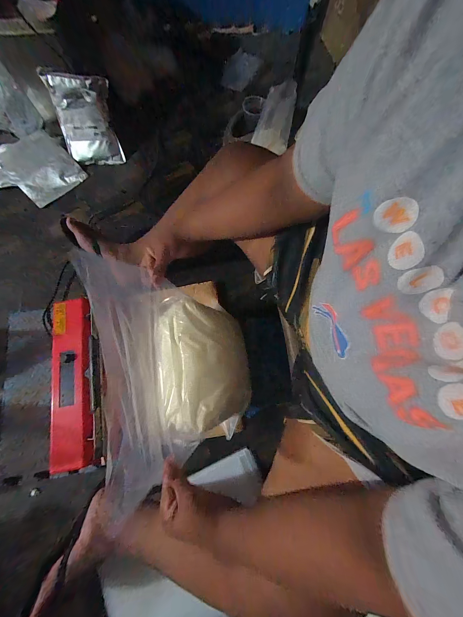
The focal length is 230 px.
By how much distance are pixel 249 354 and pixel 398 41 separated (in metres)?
0.59

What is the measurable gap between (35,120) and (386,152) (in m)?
1.28

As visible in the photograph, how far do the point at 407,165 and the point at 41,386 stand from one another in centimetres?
91.2

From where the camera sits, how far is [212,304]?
73.6cm

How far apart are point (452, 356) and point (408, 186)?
14.3cm

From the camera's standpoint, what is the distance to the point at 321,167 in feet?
0.90

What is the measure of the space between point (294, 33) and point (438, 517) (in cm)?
135.8

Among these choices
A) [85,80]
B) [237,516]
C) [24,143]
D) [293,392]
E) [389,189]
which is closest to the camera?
[389,189]

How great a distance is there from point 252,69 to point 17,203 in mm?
1086

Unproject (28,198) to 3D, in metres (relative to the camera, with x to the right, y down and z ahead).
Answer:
(-0.727, -0.394, 0.841)

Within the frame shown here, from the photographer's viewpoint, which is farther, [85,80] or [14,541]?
[85,80]

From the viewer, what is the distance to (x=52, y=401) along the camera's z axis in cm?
58.7

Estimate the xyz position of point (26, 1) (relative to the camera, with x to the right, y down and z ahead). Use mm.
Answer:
(-623, -931, 712)

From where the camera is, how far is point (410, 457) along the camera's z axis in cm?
23.6

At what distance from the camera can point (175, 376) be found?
502 millimetres

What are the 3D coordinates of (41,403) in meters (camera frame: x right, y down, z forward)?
(-0.542, 0.270, 0.669)

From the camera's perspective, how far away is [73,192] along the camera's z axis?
0.86 metres

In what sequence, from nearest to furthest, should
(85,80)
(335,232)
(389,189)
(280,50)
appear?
(389,189) < (335,232) < (85,80) < (280,50)

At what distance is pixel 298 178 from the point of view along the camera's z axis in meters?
0.32

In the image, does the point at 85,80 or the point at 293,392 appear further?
the point at 85,80

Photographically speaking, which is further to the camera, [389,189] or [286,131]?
[286,131]

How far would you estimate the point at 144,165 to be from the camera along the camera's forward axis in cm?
89.6

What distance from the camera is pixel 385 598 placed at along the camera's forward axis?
0.23 meters
